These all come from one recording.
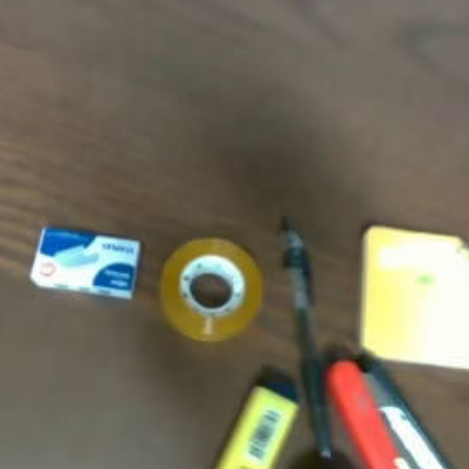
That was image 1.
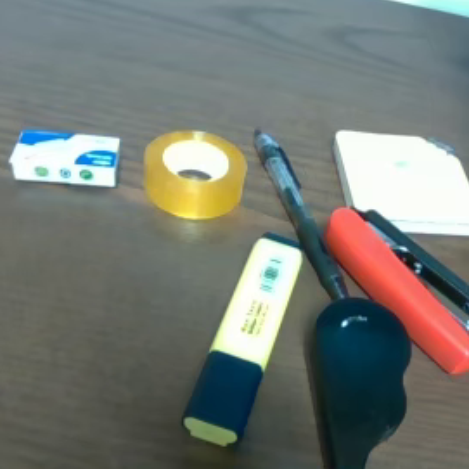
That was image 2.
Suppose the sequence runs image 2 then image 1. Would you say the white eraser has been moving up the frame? No.
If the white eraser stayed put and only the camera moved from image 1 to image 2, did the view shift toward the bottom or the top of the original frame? The bottom.
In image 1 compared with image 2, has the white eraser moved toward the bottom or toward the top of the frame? Toward the bottom.
